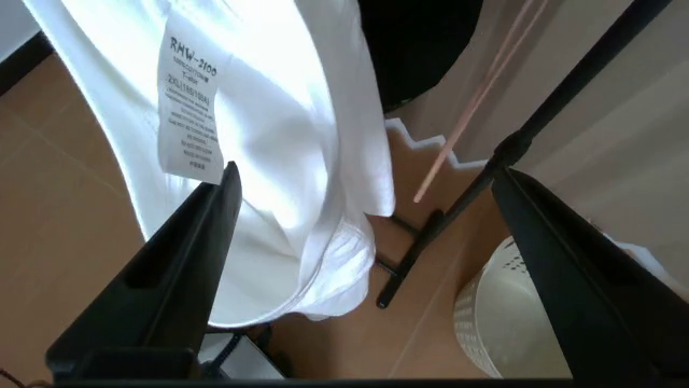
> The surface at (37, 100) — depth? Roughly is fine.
Around 147 cm.
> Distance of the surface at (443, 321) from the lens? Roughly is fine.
About 119 cm.
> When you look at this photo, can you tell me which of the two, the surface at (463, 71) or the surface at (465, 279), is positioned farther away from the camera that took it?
The surface at (465, 279) is the more distant one.
